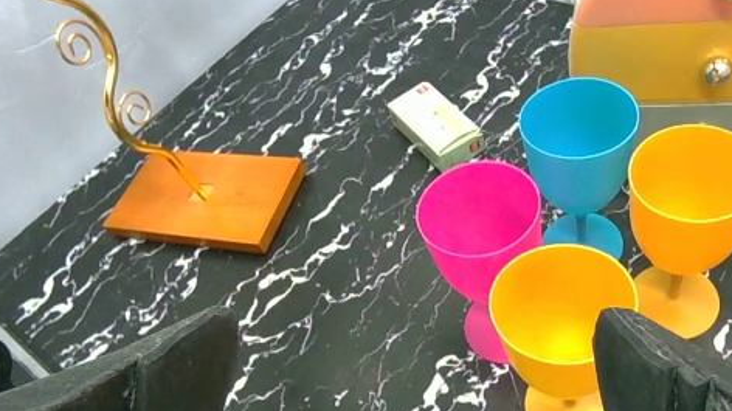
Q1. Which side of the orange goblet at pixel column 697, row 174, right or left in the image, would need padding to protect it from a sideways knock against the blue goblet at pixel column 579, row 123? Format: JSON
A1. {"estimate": "left"}

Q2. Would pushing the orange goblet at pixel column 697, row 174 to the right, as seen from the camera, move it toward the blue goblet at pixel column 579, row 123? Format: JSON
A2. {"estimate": "no"}

